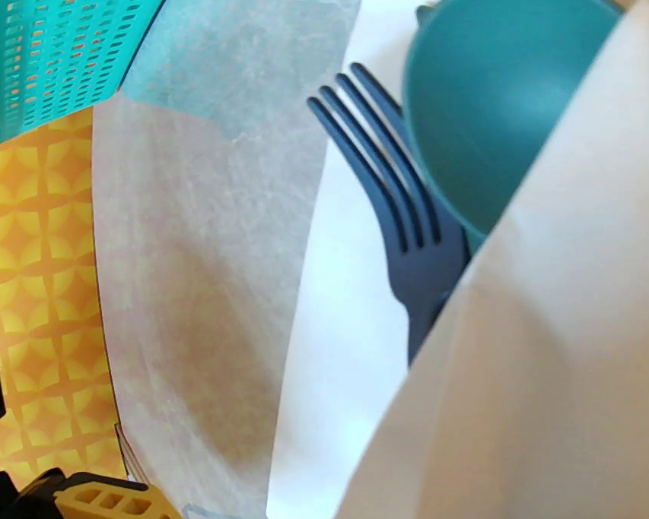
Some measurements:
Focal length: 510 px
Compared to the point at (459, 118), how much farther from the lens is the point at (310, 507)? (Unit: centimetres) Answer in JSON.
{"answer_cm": 8}
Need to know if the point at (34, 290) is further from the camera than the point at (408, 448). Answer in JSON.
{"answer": true}
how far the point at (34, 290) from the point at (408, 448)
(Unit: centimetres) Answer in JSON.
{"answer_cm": 58}
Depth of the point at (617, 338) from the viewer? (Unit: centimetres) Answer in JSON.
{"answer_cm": 6}
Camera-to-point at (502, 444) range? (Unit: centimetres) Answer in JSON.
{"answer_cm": 7}
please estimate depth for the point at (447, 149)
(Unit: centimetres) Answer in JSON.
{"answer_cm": 8}
